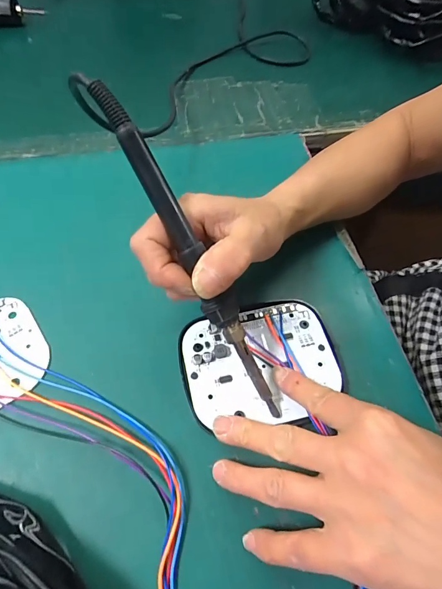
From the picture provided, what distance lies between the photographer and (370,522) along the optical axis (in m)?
0.155

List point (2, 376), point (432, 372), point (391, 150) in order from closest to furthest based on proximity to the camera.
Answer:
point (2, 376) < point (391, 150) < point (432, 372)

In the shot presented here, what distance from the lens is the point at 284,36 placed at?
0.512 meters

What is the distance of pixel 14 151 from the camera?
379 millimetres

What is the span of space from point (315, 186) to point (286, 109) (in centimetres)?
21.1

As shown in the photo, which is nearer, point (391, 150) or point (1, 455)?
point (1, 455)

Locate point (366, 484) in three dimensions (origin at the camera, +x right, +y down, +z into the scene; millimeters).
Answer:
(64, 83, 159)

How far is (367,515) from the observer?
0.513 feet

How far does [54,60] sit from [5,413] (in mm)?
584

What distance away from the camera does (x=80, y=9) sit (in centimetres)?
53.9

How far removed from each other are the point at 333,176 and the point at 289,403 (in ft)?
0.585

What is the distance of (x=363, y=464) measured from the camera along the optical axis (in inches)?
6.37

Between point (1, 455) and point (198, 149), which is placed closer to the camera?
point (1, 455)

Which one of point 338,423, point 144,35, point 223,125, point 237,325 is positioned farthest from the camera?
point 144,35

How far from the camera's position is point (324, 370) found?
0.833 ft

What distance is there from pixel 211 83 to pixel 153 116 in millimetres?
222

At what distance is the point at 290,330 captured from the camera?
0.881 feet

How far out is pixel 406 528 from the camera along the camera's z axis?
5.89 inches

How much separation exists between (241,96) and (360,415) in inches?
16.20

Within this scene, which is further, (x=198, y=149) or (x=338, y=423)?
(x=198, y=149)

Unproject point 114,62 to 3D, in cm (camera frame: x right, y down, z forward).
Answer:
(-17.5, -38.4, 59.1)

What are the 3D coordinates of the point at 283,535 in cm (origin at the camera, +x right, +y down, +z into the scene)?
(3.2, 12.3, 18.5)
